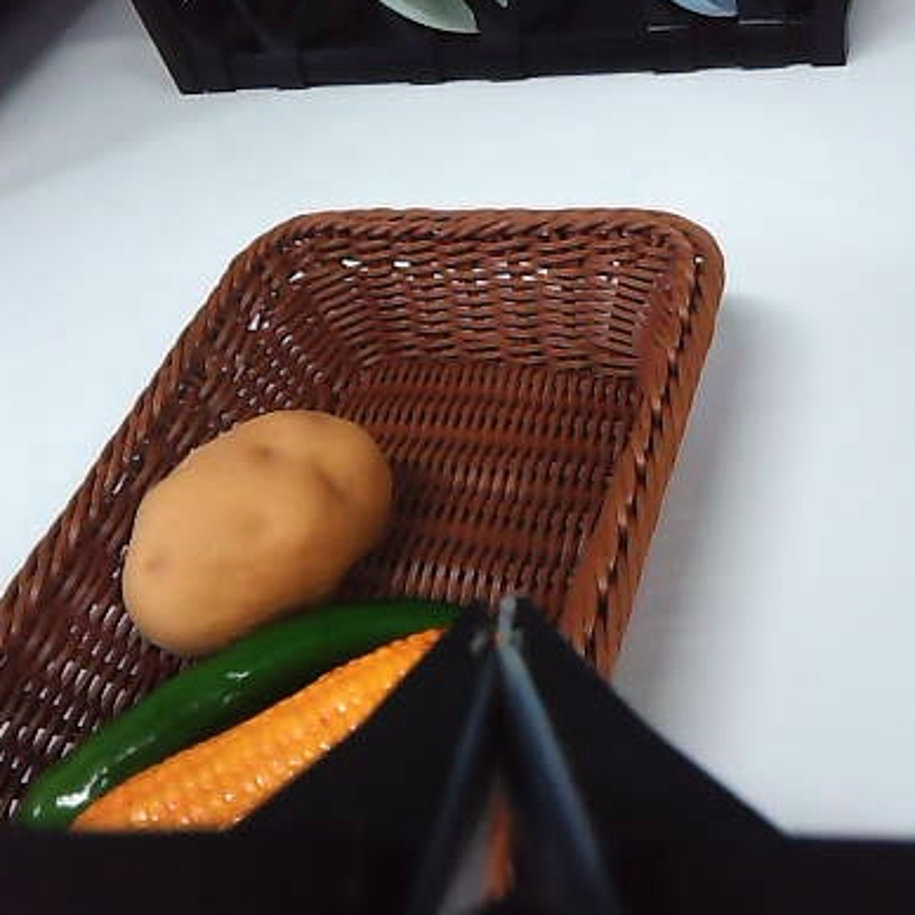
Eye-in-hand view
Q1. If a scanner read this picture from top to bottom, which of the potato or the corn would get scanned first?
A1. The potato

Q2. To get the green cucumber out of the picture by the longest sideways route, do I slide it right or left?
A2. Right

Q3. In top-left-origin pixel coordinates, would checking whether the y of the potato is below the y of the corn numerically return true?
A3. Yes

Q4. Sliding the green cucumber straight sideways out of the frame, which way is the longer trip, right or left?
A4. Right

